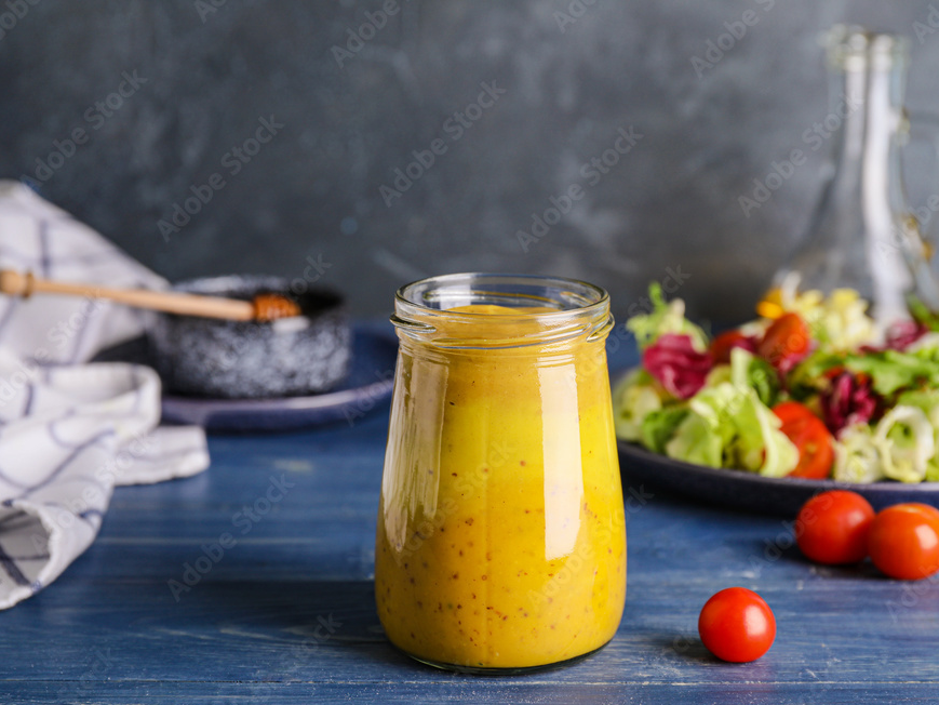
In terms of distance to the camera, between the cherry tomato located at (911, 541) and the dark ceramic plate located at (292, 408) the larger belongs to the dark ceramic plate.
The wooden honey dipper appears at a camera distance of 68.0 cm.
Of the glass carafe with handle and the glass jar located at (501, 475), the one in front from the camera's view is the glass jar.
The black speckled bowl has a depth from the camera of 68.6 cm.
The depth of the point at (884, 235) is 76.5 cm.
